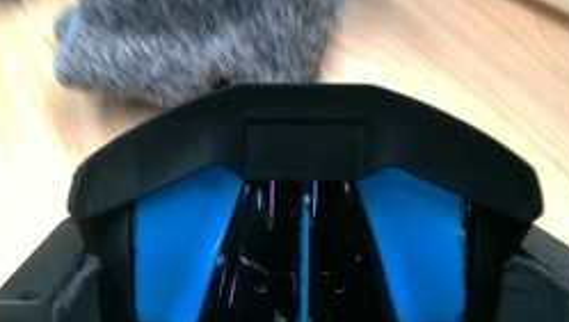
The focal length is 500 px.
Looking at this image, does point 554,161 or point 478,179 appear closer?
point 478,179

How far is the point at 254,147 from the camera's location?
6.9cm

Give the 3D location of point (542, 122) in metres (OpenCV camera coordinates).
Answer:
(0.116, -0.017, 0.235)

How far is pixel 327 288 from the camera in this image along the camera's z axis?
7.7 cm

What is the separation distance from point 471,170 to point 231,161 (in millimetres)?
34

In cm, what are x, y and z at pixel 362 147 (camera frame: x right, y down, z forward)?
(1.0, -0.2, 7.0)

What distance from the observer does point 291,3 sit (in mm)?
218

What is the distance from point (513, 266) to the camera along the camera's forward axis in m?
0.079

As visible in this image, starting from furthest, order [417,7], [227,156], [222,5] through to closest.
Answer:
1. [417,7]
2. [222,5]
3. [227,156]

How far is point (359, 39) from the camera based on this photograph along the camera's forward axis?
26.5 centimetres

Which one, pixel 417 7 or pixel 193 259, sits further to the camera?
pixel 417 7

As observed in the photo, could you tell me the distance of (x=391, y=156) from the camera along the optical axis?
0.070 meters

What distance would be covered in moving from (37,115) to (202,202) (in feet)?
0.628

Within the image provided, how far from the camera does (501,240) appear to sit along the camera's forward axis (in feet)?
0.259

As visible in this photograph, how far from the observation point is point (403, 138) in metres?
0.070

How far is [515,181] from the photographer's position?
0.074 meters

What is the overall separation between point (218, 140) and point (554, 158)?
7.81 inches

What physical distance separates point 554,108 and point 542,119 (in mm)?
10

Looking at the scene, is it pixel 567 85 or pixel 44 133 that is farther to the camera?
pixel 567 85

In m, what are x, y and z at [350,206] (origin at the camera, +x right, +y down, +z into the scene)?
(0.010, 0.007, 0.075)

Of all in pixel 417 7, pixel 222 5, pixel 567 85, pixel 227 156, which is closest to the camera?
pixel 227 156

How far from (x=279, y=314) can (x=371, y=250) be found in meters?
0.017

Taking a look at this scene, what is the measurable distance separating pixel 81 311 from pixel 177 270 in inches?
0.59
